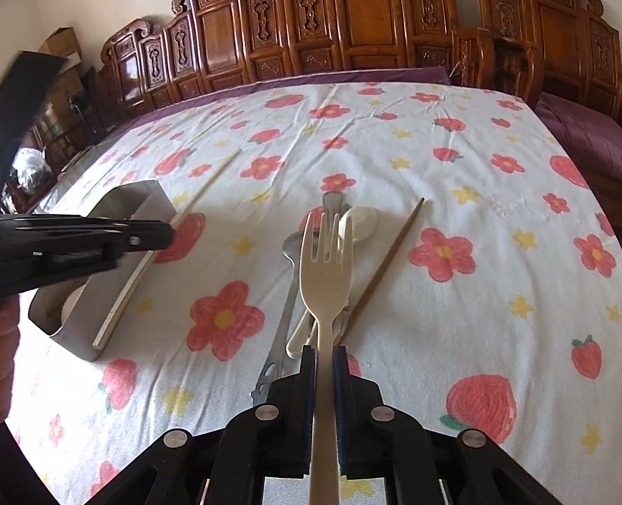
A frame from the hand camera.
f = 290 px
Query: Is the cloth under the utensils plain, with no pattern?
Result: No, it has a printed pattern.
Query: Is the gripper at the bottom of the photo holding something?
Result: Yes, its black jaws are holding a pale beige fork.
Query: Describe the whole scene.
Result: A black gripper holds a beige fork above a white cloth printed with red flowers, strawberries and yellow stars. Spoons and other utensils lie in a small pile on the cloth, with a thin brown stick beside them, and a grey container with a long pale stick is on the left near a second black gripper. Carved dark wooden furniture stands in the background.
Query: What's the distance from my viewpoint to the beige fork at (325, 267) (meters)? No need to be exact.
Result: 0.15 metres
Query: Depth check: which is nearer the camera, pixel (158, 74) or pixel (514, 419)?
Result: Pixel (514, 419)
